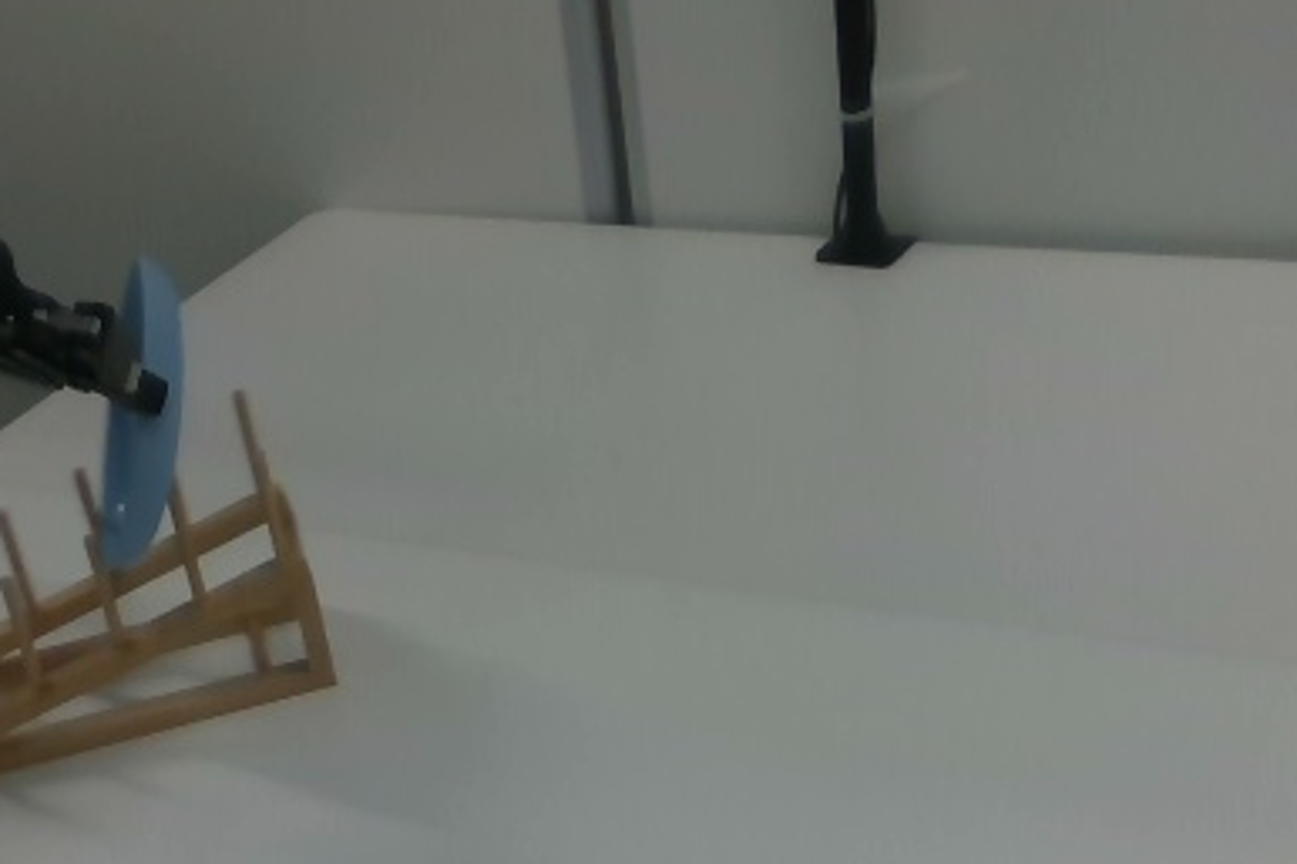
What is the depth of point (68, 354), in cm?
114.8
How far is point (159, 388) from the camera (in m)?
1.189
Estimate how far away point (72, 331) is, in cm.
110.4
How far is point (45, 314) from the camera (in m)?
1.103
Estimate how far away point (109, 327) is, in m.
1.114
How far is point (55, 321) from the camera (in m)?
1.102
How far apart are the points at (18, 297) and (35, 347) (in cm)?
3.8
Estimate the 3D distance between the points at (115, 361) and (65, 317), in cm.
5.0
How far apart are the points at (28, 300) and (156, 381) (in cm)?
10.8
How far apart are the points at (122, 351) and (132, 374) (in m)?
0.031
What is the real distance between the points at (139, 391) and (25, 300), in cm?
10.2
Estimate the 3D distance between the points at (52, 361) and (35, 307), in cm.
3.8
